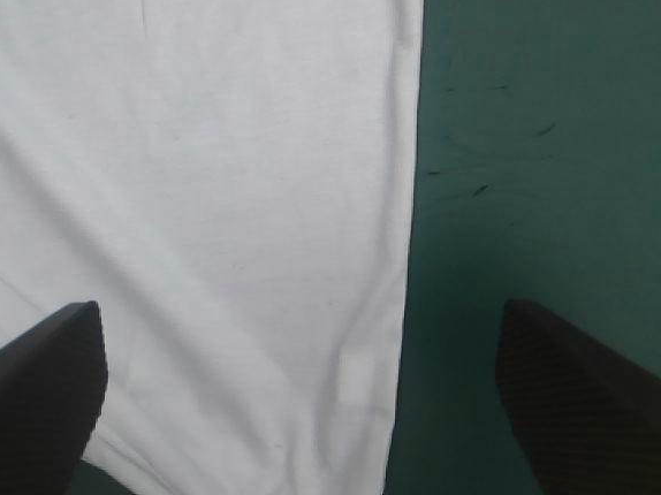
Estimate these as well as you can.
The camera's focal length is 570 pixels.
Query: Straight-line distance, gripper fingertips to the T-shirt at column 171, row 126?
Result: 162mm
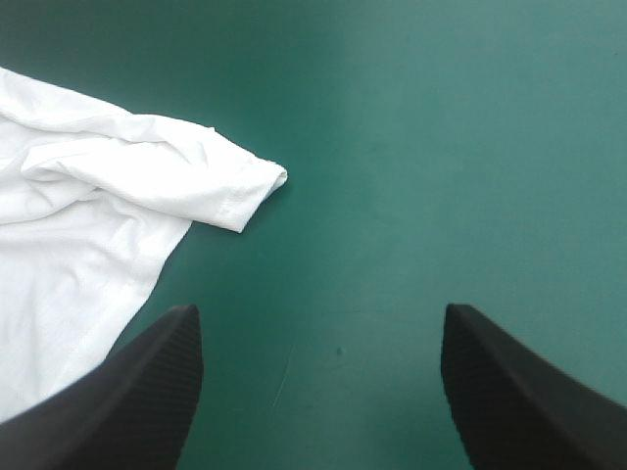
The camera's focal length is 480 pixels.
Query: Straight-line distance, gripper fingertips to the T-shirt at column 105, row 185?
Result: 305mm
